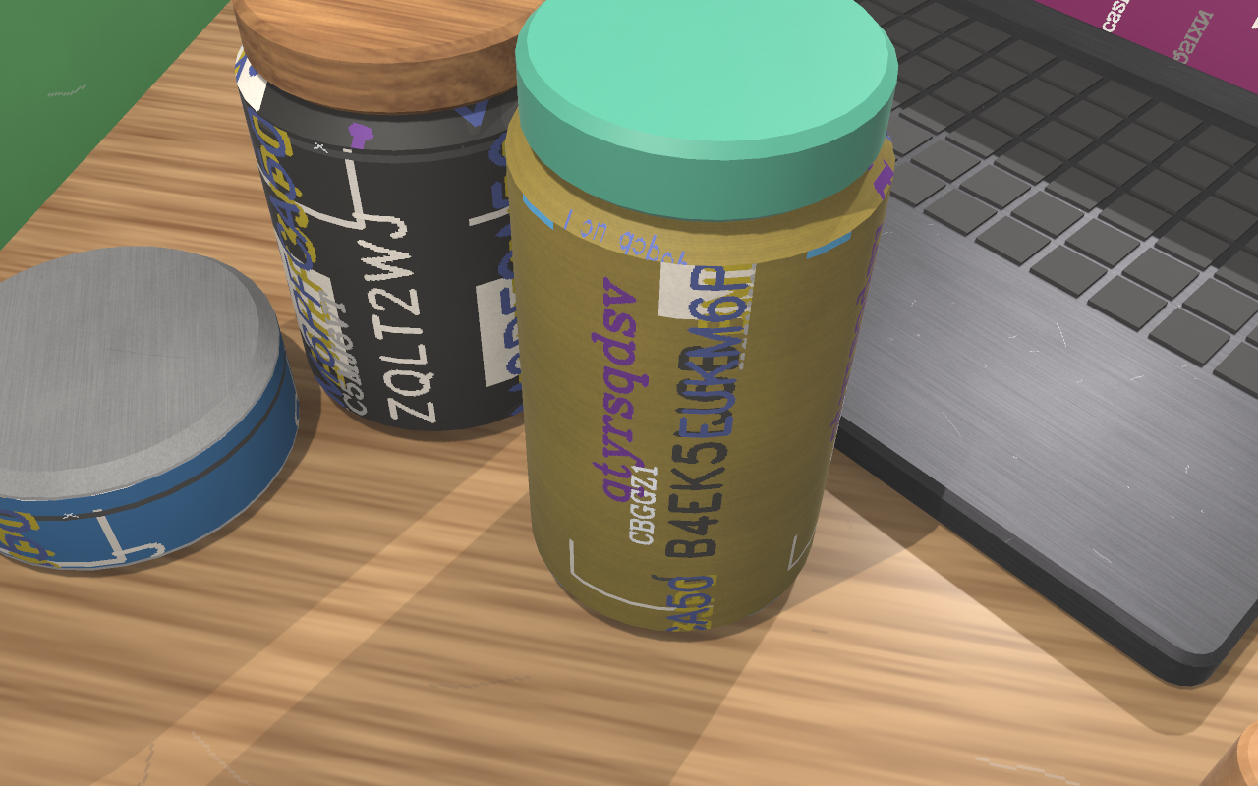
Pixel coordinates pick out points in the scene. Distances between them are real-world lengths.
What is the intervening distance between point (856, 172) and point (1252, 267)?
0.697 feet

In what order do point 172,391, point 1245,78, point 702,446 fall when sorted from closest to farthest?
1. point 702,446
2. point 172,391
3. point 1245,78

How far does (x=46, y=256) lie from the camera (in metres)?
0.353

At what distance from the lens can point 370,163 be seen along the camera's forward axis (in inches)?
9.42

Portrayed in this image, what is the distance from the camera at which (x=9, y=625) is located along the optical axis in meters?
0.263

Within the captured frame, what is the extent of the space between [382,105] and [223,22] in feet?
0.857

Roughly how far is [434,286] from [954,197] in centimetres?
17.9

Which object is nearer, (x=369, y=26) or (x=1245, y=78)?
(x=369, y=26)

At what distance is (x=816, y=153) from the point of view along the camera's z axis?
17.5 cm

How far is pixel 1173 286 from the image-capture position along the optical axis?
0.333 m

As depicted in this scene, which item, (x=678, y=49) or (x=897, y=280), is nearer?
(x=678, y=49)

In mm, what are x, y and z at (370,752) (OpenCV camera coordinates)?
(-55, 76, 244)

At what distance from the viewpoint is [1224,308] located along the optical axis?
1.072 ft

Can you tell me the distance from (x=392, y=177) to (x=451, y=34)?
0.032m

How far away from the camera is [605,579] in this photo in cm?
25.0

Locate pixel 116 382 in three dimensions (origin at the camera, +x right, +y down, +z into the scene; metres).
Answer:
(-0.119, -0.002, 0.268)

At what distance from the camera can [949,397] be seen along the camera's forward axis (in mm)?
302
